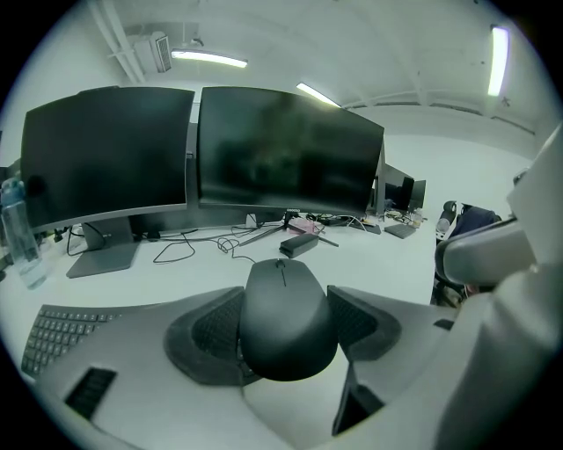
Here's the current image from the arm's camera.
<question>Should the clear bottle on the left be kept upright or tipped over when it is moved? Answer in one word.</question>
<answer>Upright</answer>
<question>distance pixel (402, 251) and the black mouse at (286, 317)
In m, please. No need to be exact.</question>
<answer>0.61 meters</answer>
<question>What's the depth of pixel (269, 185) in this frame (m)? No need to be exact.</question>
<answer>0.39 meters</answer>
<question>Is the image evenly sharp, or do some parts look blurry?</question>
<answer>Some parts look blurry, especially the pale shape close to the camera on the right.</answer>
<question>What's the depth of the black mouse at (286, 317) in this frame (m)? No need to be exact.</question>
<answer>0.07 meters</answer>
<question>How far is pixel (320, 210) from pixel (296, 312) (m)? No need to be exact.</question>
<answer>0.42 meters</answer>
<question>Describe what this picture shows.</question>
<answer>A gripper holds a dark computer mouse above a white desk with two large monitors, a keyboard, a clear bottle and some loose cables.</answer>
